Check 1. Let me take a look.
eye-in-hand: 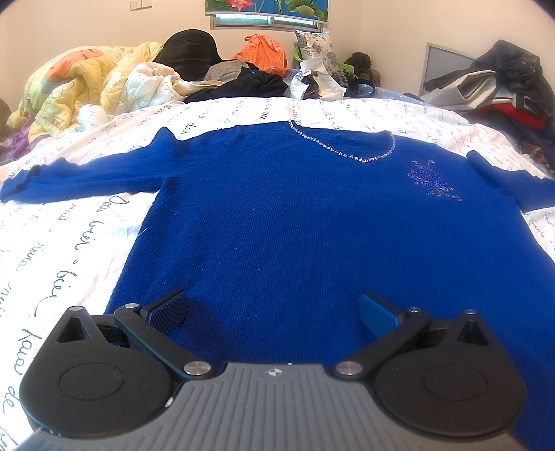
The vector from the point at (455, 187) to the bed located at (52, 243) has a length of 45.5 centimetres.
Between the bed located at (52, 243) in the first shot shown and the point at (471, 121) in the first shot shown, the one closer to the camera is the bed located at (52, 243) in the first shot shown.
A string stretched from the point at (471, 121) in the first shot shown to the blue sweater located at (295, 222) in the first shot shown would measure 167.3 centimetres.
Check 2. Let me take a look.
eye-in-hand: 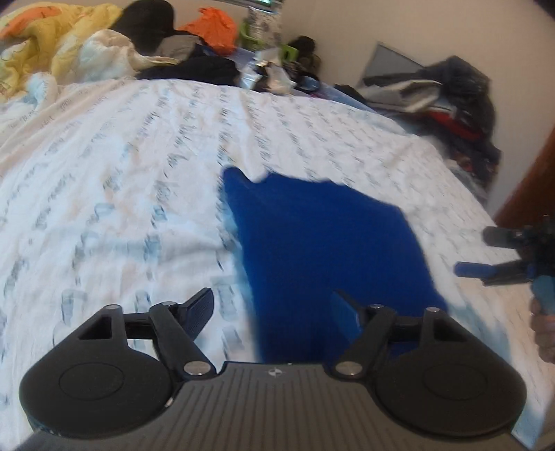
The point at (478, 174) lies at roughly 137.4 centimetres from the camera.
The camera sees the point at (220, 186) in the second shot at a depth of 29.2 centimetres.
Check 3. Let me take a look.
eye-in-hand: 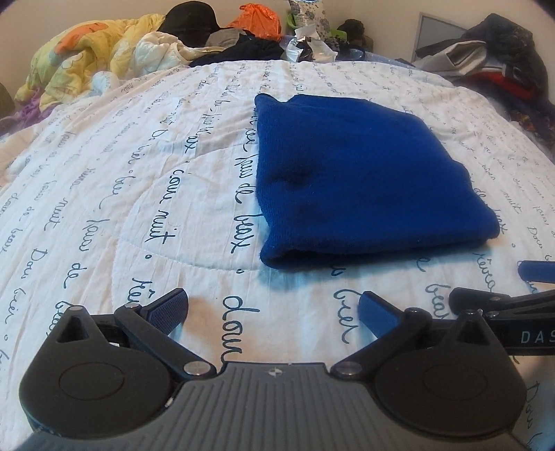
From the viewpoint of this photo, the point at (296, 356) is 12.6 centimetres away.
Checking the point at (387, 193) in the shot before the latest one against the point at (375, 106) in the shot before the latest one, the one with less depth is the point at (387, 193) in the shot before the latest one.
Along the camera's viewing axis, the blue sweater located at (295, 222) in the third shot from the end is 20.0 centimetres out.
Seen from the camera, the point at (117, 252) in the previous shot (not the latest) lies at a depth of 19.3 centimetres.
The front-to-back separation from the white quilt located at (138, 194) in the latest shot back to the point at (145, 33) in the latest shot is 39.3 centimetres.
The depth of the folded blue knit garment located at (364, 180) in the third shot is 19.4 centimetres.
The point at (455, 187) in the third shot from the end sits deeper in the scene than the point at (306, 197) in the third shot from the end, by 3.7 centimetres.
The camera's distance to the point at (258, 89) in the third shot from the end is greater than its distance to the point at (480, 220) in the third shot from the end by 45.0 centimetres.
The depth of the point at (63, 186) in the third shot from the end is 25.0 centimetres.
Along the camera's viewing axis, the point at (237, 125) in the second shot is 42.7 centimetres out.
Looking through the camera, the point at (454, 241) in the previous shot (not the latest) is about 39.6 centimetres away.
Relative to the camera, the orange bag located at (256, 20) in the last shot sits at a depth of 113.5 centimetres.
